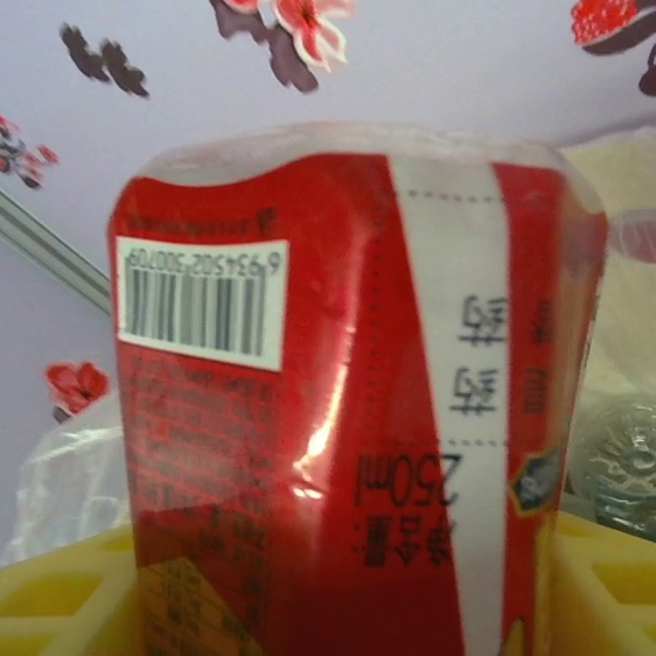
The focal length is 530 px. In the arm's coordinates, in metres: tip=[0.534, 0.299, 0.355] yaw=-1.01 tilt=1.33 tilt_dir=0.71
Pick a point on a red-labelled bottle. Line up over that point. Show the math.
Red-labelled bottle: at (342, 412)
Where the gripper would land: (343, 537)
Offset right in the picture ≈ 0.025 m
Offset up in the picture ≈ -0.011 m (measured parallel to the ground, though from here the point appears above the landing spot)
Picture right, in the arm's axes = (cos(yaw), sin(yaw)) = (cos(-1.01), sin(-1.01)) = (0.532, -0.847)
Picture up, in the arm's axes = (-sin(yaw), cos(yaw)) = (0.847, 0.532)
Move = offset right × picture right + offset up × picture up = 0.025 × (0.532, -0.847) + (-0.011) × (0.847, 0.532) = (0.004, -0.027) m
New position = tip + move = (0.534, 0.299) + (0.004, -0.027) = (0.538, 0.272) m
Distance to move = √(0.004² + (-0.027)²) = 0.027 m
Already lined up (within 0.02 m)? 0.027 ≥ 0.02, so no
